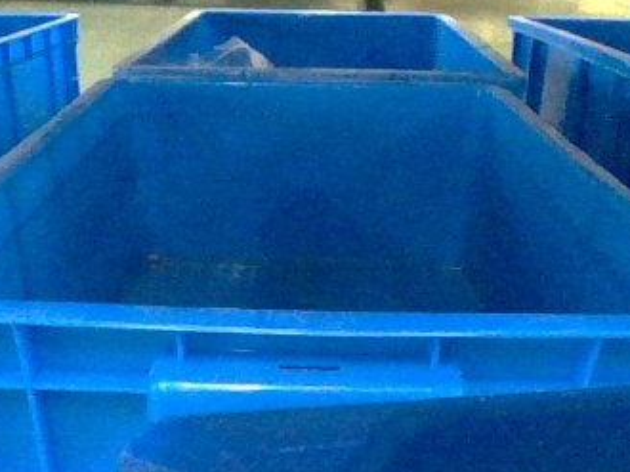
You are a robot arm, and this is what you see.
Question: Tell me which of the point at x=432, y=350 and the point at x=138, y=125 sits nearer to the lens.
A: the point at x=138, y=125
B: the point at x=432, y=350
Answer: B: the point at x=432, y=350

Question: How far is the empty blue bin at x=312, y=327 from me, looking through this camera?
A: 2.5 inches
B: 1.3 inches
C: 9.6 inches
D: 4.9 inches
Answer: C: 9.6 inches

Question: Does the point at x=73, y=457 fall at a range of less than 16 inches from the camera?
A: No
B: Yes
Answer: B: Yes

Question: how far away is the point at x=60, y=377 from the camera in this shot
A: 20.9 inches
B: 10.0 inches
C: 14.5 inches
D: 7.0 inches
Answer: B: 10.0 inches

